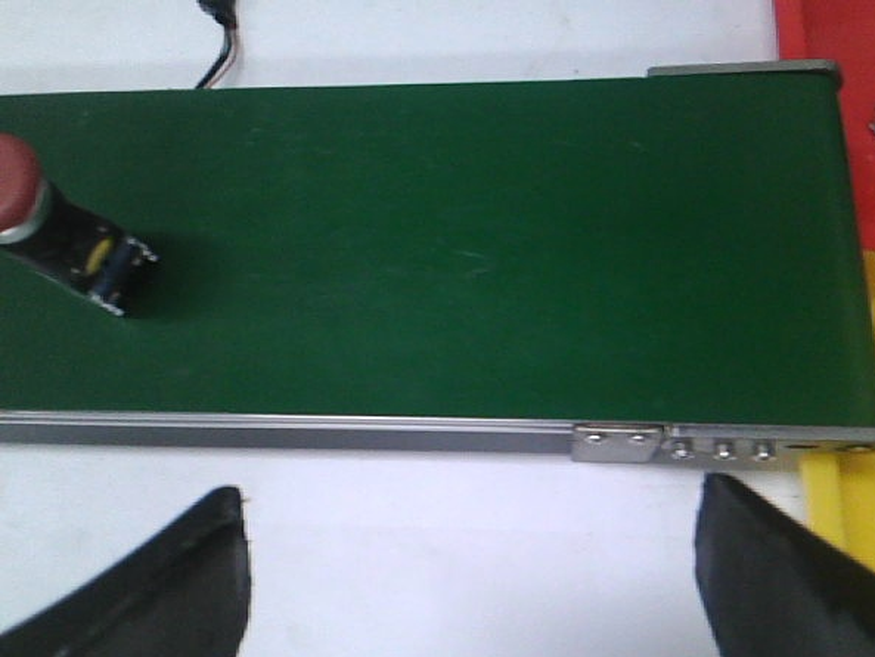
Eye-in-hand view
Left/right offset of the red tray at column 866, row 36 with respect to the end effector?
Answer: 8.1 in right
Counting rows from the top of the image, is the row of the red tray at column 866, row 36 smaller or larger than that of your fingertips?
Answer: Smaller
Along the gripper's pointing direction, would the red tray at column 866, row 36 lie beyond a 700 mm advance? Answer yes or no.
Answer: No
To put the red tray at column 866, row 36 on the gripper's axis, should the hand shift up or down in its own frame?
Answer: Up
